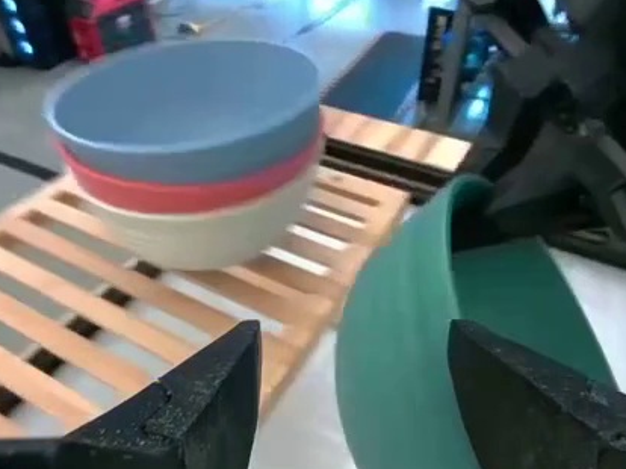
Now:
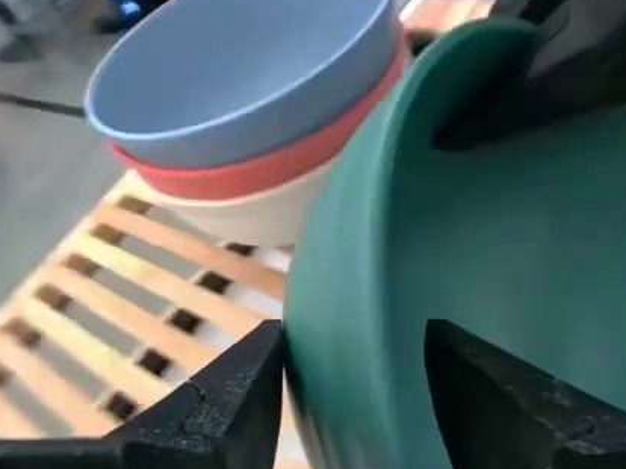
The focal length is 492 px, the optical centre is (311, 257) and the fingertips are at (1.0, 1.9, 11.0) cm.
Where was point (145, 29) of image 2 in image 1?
[116, 67]
